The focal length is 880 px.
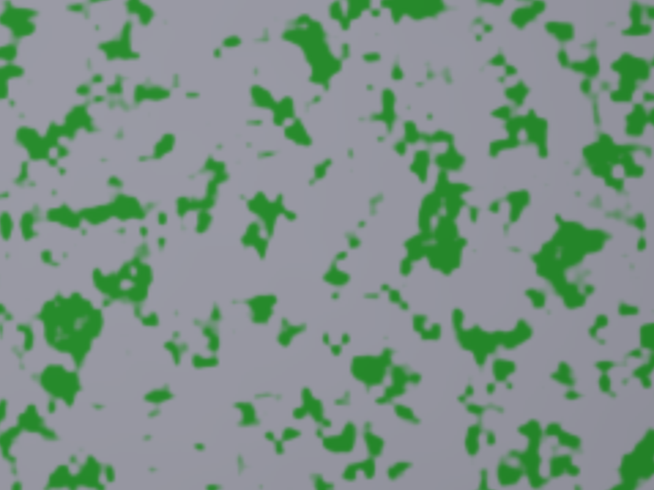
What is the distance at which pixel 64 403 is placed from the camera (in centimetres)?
19.4

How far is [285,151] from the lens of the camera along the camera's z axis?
0.652 ft

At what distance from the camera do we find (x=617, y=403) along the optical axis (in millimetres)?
203

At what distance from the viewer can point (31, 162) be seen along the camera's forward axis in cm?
19.5

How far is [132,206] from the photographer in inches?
7.72

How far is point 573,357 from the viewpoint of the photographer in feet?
0.663
